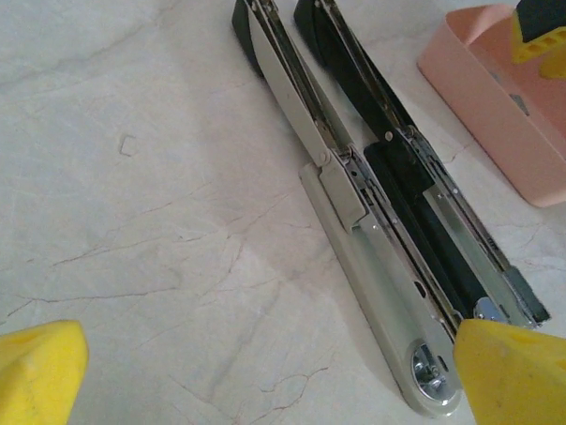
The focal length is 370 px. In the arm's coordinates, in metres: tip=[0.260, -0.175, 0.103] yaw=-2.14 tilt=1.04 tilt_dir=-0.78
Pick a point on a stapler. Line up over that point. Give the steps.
Stapler: pixel (425, 269)
Spot straight below the gripper: (205, 376)
Offset right in the image ≈ 0.107 m
Offset up in the image ≈ 0.050 m
Image right, in the arm's axes = (cos(yaw), sin(yaw)) = (cos(-2.14), sin(-2.14)) = (-0.539, -0.842)
Image up, in the arm's axes = (-sin(yaw), cos(yaw)) = (0.842, -0.539)
Move = offset right × image right + offset up × image up = 0.107 × (-0.539, -0.842) + 0.050 × (0.842, -0.539) = (-0.016, -0.117) m
Goal = tip + move = (0.260, -0.175) + (-0.016, -0.117) = (0.244, -0.292) m
Length of the move = √((-0.016)² + (-0.117)²) = 0.118 m
Lined up already (within 0.02 m)? 0.118 ≥ 0.02, so no
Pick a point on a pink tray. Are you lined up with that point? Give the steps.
Pink tray: pixel (517, 113)
Spot straight below the gripper: (205, 376)
Offset right in the image ≈ 0.207 m
Offset up in the image ≈ 0.175 m
Image right, in the arm's axes = (cos(yaw), sin(yaw)) = (cos(-2.14), sin(-2.14)) = (-0.539, -0.842)
Image up, in the arm's axes = (-sin(yaw), cos(yaw)) = (0.842, -0.539)
Move = offset right × image right + offset up × image up = 0.207 × (-0.539, -0.842) + 0.175 × (0.842, -0.539) = (0.036, -0.269) m
Goal = tip + move = (0.260, -0.175) + (0.036, -0.269) = (0.296, -0.444) m
Length of the move = √(0.036² + (-0.269)²) = 0.271 m
Lined up (within 0.02 m)? 0.271 ≥ 0.02, so no
